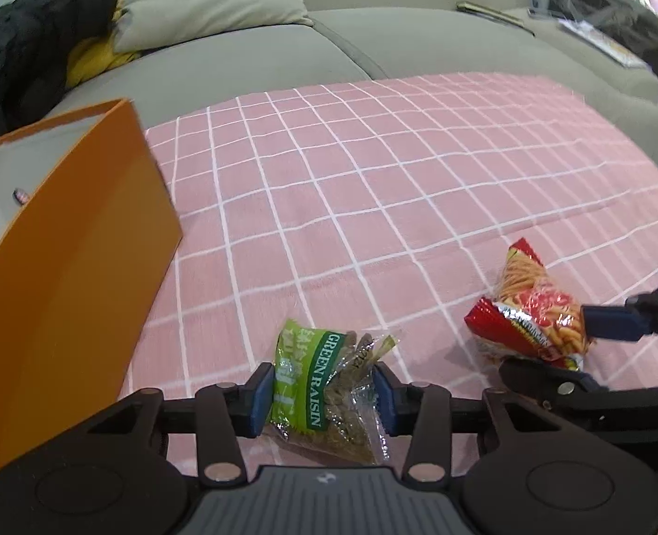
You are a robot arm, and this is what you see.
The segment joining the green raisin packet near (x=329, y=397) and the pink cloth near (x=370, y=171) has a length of 20.5 cm.
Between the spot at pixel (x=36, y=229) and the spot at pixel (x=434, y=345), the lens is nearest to the spot at pixel (x=36, y=229).
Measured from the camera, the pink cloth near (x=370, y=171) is 28.3 cm away.
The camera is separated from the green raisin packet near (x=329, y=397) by 13.0 cm.
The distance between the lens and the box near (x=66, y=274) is 12.9 cm.
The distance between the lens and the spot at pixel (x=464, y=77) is 45.6 cm.
